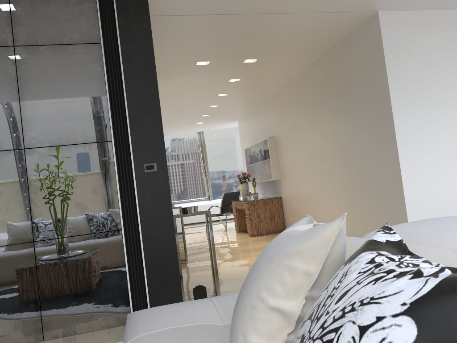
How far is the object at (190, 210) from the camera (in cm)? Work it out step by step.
Edge pixels: (181, 211), (198, 208)
Physical size ≈ 15.9 cm
Size in pixels = √((198 - 181)² + (211 - 208)²) = 17 px
Focal length ≈ 400 px
Depth = focal length · physical size / size in pixels = 400 · 15.9 / 17 = 374.1 cm
